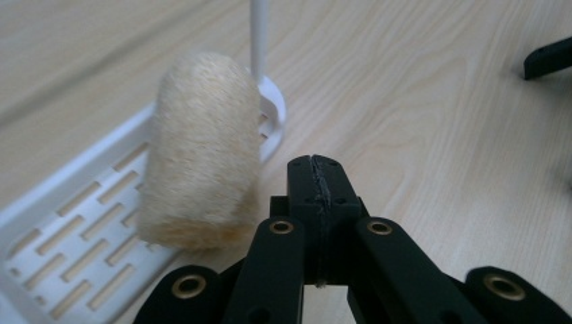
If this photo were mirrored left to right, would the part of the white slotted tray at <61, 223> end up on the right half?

Yes

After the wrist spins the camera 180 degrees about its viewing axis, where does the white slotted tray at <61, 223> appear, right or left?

Right

